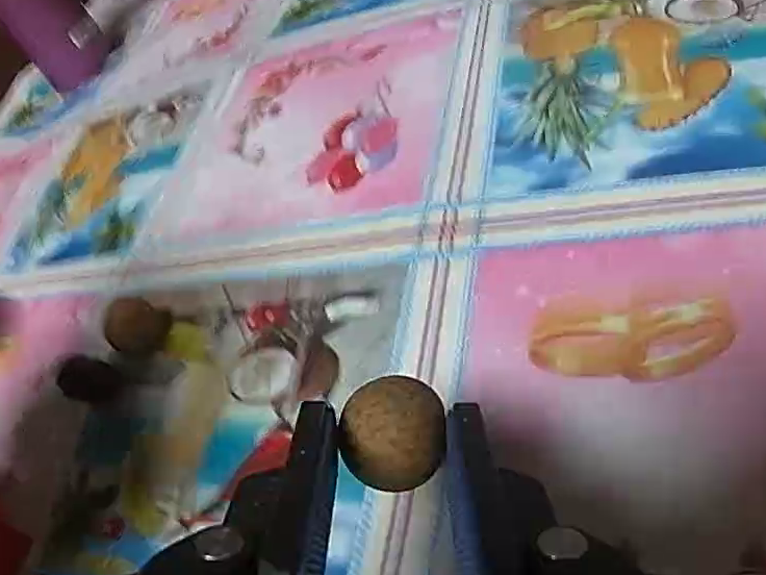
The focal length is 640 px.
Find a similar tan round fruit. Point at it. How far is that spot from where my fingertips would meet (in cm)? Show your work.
Where the fingertips would meet: at (395, 432), depth ≈ 12.9 cm
Similar tan round fruit: at (393, 427), depth ≈ 11.4 cm
Ahead = object depth − fingertip depth = 11.4 − 12.9 = -1.5 cm
Right of the fingertips ≈ 0.0 cm
Down from the fingertips ≈ -0.5 cm
Distance = √(ahead² + right² + down²) = √((-1.5)² + 0.0² + (-0.5)²) = 1.6 cm
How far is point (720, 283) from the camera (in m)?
0.151
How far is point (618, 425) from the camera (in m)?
0.141
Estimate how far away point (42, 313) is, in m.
0.275
